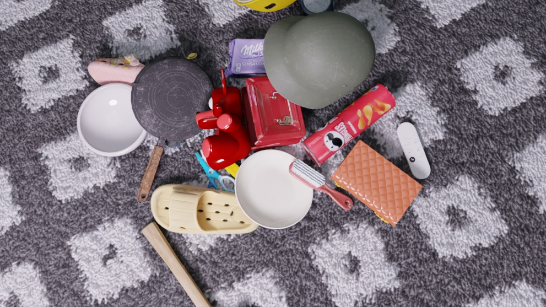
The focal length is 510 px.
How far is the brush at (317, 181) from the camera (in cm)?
114.6
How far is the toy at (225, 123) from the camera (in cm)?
113.9
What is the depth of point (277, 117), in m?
1.12
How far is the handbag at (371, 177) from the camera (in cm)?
113.7
